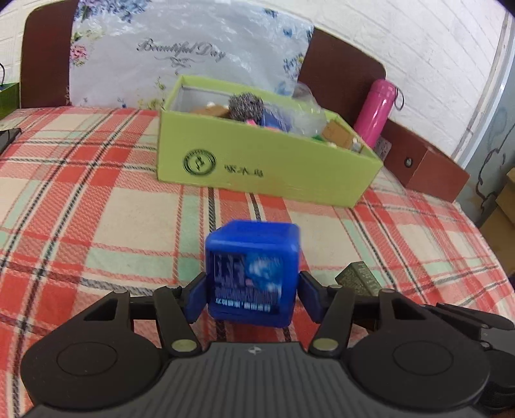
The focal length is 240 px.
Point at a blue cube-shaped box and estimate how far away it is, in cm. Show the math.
Position in the image: (253, 273)
Opposite edges: (206, 271), (298, 276)
Span in the image = √((298 - 206)² + (276 - 271)²) = 92 px
Physical span ≈ 5.0 cm
Distance from the camera = focal length × physical span / span in the image = 240 × 5.0 / 92 = 13.0 cm
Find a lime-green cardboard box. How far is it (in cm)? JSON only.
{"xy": [257, 167], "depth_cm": 26.4}
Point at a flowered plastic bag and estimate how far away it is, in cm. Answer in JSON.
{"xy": [180, 55], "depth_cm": 36.1}
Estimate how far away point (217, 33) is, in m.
0.345
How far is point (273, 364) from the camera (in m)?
0.053
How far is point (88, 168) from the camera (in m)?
0.240
